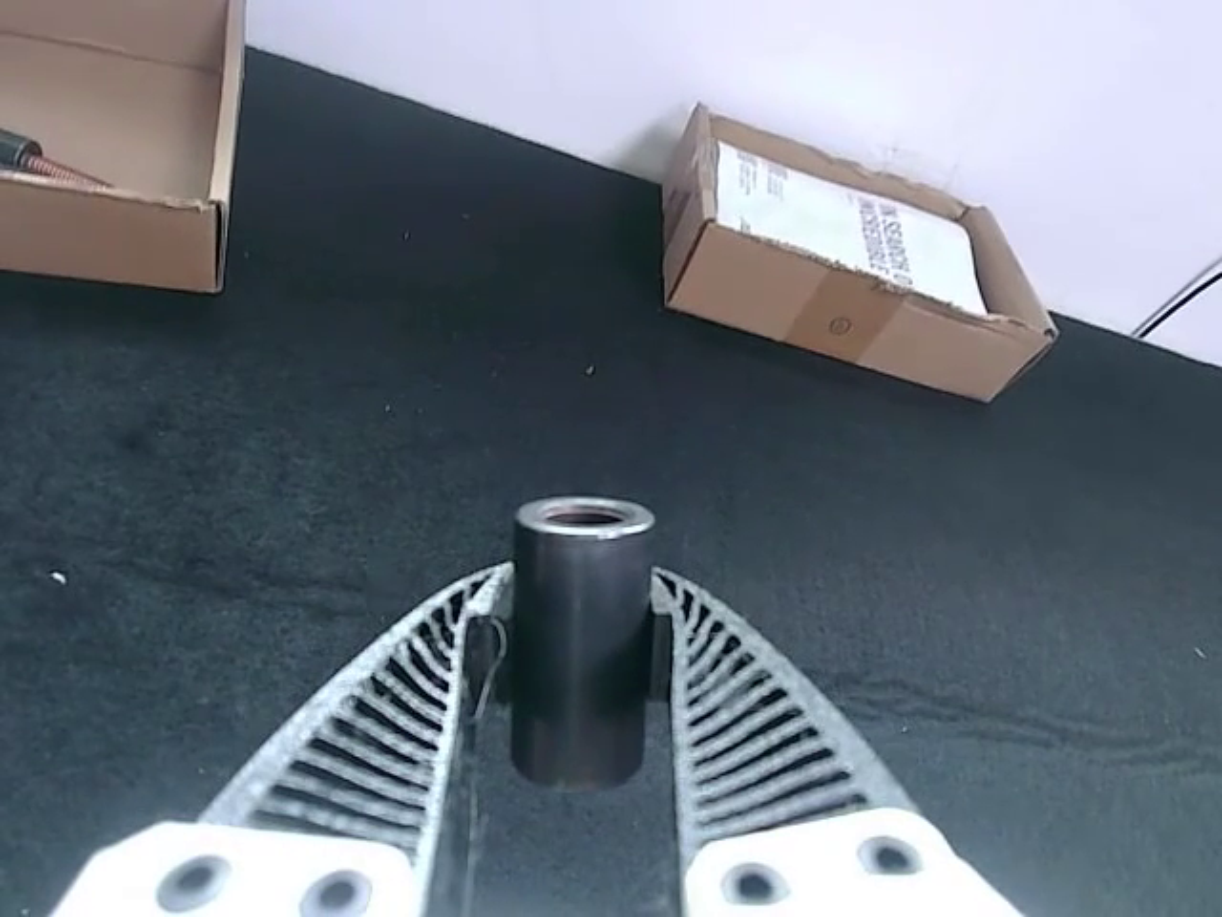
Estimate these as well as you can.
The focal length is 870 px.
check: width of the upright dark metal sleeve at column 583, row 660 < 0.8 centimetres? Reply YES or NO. NO
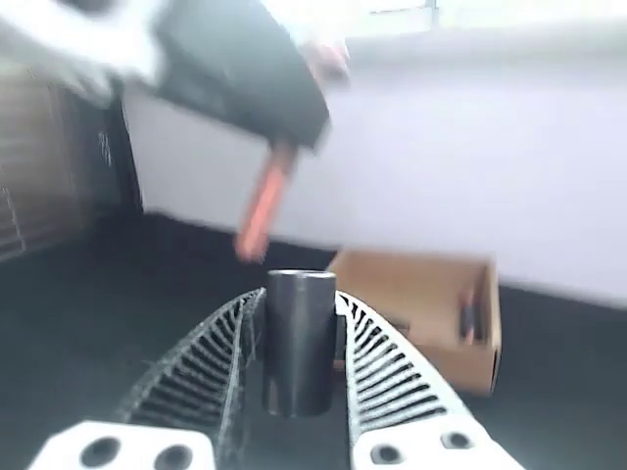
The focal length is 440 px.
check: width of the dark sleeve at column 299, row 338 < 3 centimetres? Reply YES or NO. YES
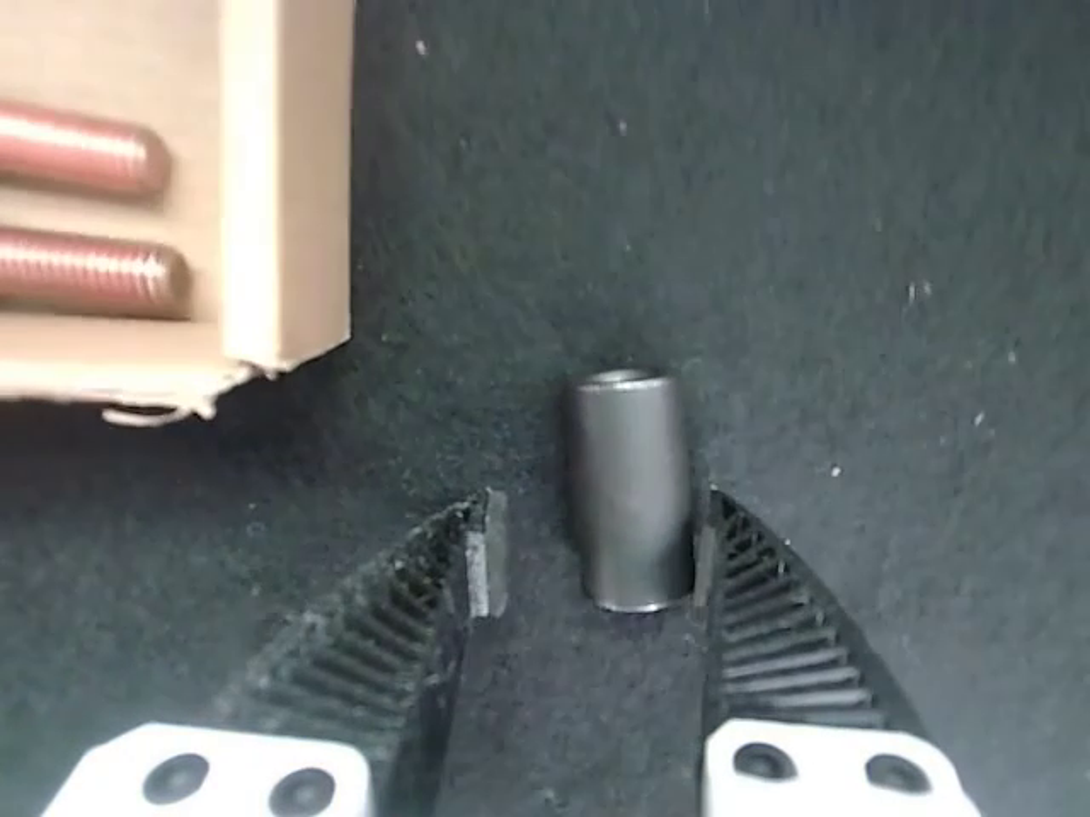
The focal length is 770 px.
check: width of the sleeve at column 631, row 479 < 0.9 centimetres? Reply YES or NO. NO
